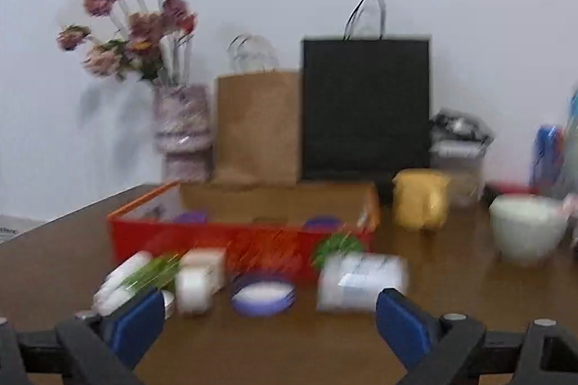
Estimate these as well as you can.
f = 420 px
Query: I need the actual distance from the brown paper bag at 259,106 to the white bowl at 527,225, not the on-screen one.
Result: 57.6 centimeters
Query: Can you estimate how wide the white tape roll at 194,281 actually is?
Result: 3.6 centimeters
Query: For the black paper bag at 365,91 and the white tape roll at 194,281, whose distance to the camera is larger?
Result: the black paper bag
